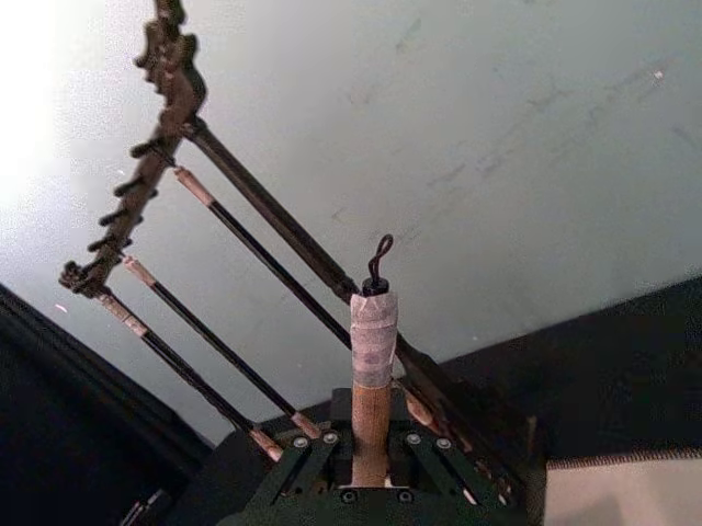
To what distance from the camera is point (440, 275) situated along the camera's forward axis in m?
0.450

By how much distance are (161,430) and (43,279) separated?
42.4cm

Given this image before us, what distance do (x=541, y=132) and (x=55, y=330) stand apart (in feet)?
3.537

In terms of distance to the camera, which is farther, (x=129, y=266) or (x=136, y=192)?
(x=129, y=266)

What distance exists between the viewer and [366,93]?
0.363m

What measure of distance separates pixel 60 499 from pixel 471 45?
1.087 m

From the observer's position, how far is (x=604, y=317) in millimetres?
378

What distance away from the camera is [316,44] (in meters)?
0.354

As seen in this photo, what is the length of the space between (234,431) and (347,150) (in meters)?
0.767

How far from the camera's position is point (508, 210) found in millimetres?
376

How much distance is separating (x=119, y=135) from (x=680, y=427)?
601mm

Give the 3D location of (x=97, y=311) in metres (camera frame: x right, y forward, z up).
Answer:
(-0.505, 0.862, -0.098)

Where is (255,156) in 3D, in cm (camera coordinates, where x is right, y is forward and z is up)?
(-9.8, 45.3, 11.3)

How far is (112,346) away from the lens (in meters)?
0.942

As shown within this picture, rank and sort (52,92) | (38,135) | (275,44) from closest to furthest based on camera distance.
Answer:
(275,44)
(52,92)
(38,135)

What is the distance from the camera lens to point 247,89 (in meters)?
0.407

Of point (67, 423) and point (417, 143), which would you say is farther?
point (67, 423)

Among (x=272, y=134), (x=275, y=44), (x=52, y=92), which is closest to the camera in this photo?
(x=275, y=44)

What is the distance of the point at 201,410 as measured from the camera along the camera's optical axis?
0.960 m

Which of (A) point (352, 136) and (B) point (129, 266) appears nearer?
(B) point (129, 266)

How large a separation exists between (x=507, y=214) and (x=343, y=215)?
16.3 cm

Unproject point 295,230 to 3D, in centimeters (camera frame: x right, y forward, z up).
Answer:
(-3.0, 24.6, 1.9)

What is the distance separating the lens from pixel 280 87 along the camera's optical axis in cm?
39.1
